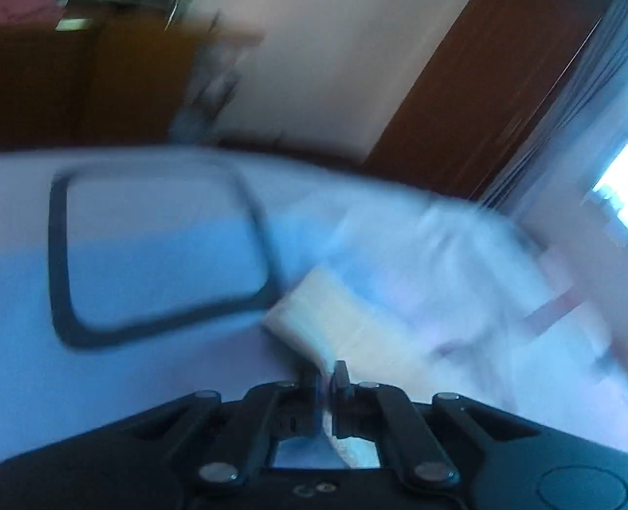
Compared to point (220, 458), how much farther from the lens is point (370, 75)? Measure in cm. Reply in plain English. Something like 205 cm.
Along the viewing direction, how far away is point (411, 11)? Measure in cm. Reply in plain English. Looks like 181 cm.
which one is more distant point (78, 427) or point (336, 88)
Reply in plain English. Point (336, 88) is further.
